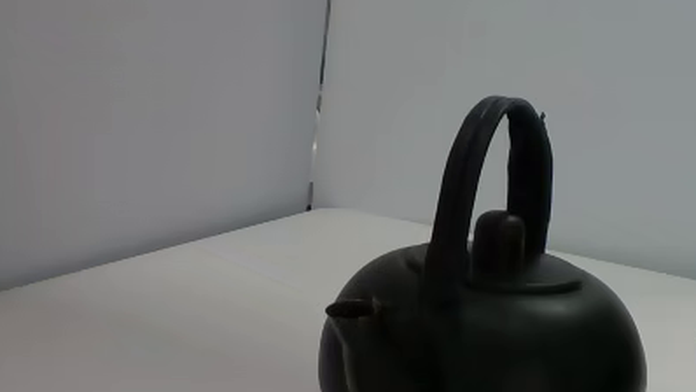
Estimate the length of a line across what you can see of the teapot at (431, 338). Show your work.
Real size: about 11.5 cm
Endpoints: (321, 388), (585, 271)
Apparent size = sqrt((585 - 321)^2 + (388 - 271)^2) = 289 px
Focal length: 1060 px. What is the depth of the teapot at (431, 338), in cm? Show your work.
Distance = focal length * real size / apparent size = 1060 * 11.5 / 289 = 42.2 cm
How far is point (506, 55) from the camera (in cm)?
88.4
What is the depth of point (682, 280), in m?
0.831
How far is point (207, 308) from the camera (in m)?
0.634
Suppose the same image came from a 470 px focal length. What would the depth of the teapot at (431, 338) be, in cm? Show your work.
Distance = focal length * real size / apparent size = 470 * 11.5 / 289 = 18.7 cm
